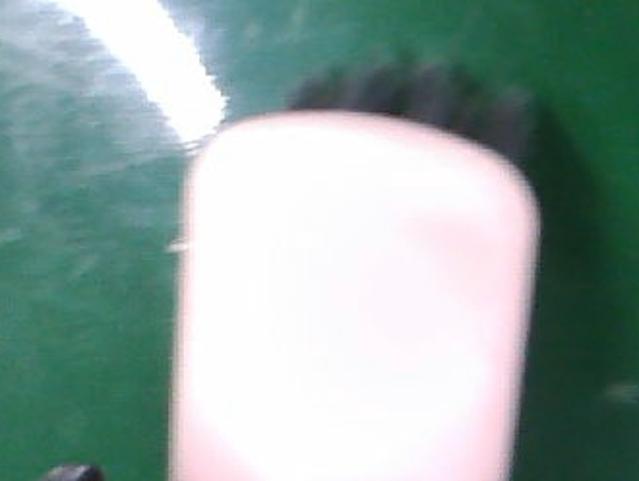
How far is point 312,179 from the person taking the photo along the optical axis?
0.335 feet

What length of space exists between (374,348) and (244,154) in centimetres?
2.5

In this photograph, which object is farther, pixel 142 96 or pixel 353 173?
pixel 142 96

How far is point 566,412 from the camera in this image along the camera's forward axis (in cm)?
16.3

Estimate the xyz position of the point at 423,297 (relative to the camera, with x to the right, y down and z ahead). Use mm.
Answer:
(11, 6, 104)

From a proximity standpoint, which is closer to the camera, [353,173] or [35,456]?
[353,173]

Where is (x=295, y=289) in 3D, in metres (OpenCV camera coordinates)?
(-0.003, 0.005, 0.105)

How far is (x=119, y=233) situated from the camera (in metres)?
0.17

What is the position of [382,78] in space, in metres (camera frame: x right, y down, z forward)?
(0.010, -0.026, 0.153)

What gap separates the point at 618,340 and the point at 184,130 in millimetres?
81

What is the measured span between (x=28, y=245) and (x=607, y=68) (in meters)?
0.10

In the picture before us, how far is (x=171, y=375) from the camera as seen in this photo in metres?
0.17

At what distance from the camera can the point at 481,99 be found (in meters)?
0.15

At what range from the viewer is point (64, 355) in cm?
17.3

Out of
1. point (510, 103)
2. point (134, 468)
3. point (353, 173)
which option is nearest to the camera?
point (353, 173)

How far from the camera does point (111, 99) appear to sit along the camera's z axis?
16.3 cm

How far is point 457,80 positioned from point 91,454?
9.3 cm

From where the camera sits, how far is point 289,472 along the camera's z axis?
0.359 ft

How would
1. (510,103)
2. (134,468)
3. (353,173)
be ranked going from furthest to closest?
1. (134,468)
2. (510,103)
3. (353,173)

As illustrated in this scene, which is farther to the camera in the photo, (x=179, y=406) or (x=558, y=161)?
(x=558, y=161)

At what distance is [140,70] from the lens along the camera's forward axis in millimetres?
161

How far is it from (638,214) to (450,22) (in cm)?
4.4
